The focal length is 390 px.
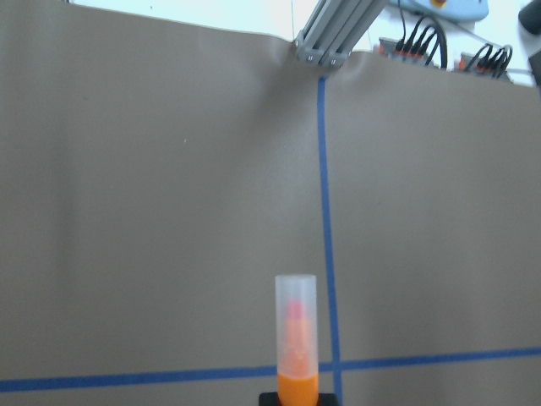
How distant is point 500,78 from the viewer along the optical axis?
71.9cm

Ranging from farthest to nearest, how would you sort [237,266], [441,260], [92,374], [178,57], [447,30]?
[447,30], [441,260], [178,57], [237,266], [92,374]

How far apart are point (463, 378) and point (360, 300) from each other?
0.162 metres

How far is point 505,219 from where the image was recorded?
1.819 ft

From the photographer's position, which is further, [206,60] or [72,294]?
[206,60]

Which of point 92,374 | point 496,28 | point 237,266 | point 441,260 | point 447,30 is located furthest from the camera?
point 496,28

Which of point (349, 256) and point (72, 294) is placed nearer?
point (72, 294)

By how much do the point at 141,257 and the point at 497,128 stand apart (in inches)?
21.27

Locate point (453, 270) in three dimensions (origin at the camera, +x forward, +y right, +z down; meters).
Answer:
(0.508, 0.237, 0.085)

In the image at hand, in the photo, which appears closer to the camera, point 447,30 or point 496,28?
point 447,30

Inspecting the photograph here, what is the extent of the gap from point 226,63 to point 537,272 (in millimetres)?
510

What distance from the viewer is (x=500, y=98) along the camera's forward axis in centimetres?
61.0

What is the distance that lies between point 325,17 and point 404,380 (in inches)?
16.64

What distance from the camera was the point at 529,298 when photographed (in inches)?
20.96

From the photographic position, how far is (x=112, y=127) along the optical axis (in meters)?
0.427

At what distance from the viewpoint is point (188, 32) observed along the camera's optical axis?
0.480 m

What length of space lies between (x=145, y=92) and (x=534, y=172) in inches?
22.36

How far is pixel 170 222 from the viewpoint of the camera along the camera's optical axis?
1.377 feet

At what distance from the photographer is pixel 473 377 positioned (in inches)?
18.78

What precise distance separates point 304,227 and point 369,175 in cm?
11.8

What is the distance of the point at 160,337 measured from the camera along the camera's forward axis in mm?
389

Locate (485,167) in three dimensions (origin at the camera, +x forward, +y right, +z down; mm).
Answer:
(567, 311, -55)

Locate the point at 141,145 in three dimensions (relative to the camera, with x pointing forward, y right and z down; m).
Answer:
(0.431, -0.142, -0.066)
